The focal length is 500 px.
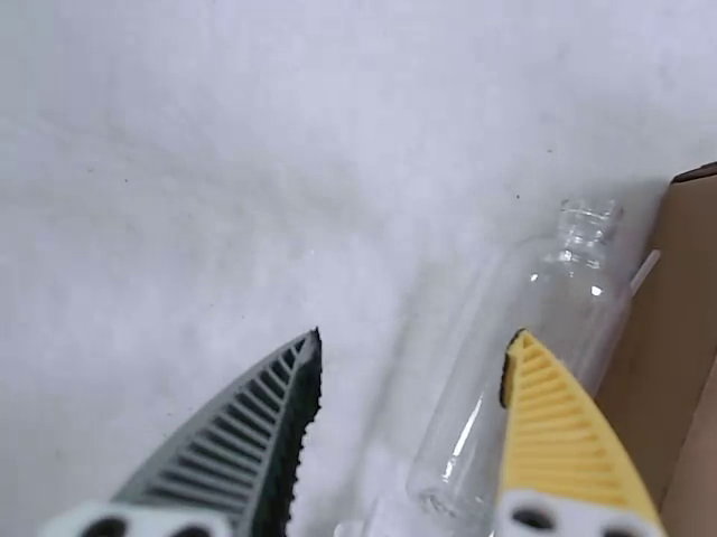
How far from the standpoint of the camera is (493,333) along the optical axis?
0.178 metres

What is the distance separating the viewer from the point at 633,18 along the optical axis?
178 mm

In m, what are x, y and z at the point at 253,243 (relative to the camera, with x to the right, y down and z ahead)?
(-0.036, -0.009, 0.172)

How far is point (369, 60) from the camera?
0.173 metres

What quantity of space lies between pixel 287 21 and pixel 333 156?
0.156 feet

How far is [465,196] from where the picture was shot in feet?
0.578

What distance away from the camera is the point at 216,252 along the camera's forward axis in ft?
0.562

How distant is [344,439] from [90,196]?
4.67 inches

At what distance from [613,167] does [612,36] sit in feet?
0.151

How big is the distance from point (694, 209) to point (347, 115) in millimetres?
114

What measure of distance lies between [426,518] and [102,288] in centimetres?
13.6

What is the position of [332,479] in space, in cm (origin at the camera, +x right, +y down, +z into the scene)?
(-0.9, 7.2, 17.6)

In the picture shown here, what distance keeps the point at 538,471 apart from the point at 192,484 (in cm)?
5.8

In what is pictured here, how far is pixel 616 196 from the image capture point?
17.9cm

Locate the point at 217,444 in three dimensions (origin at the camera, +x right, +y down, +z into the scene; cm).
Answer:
(-2.5, 3.1, 9.0)

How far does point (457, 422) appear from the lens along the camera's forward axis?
0.178 m

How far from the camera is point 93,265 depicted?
0.169 meters

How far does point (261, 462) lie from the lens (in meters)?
0.087
